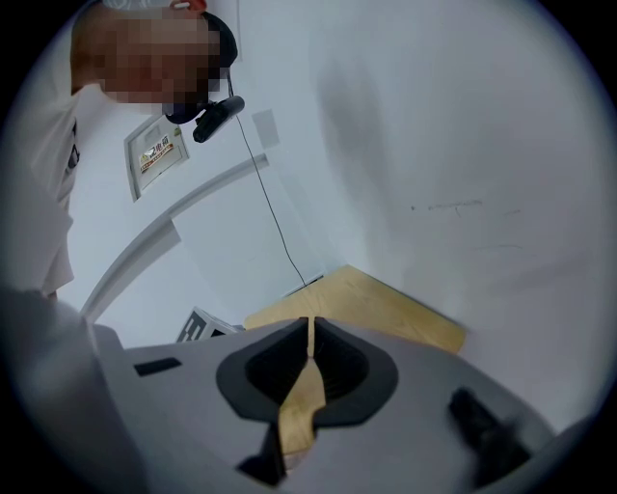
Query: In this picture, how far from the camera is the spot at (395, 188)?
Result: 27 cm
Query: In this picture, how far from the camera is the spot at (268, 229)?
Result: 82 cm
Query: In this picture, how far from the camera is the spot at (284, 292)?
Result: 91 cm
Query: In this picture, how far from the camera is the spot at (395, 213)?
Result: 30 cm
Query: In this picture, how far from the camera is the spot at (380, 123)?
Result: 21 cm
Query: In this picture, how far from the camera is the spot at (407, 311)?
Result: 35 cm
